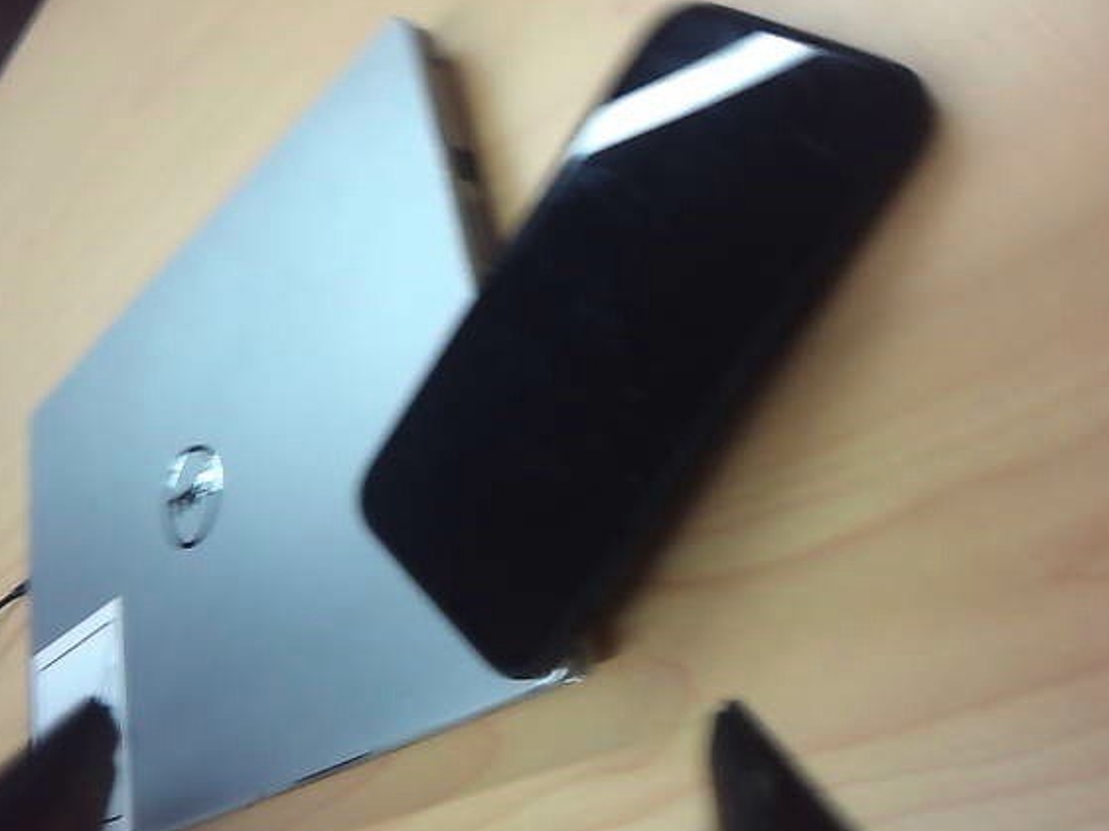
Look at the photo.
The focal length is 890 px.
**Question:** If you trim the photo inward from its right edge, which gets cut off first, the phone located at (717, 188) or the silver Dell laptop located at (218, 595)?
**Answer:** the phone

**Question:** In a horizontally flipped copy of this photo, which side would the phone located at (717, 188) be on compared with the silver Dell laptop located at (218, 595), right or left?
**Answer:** left

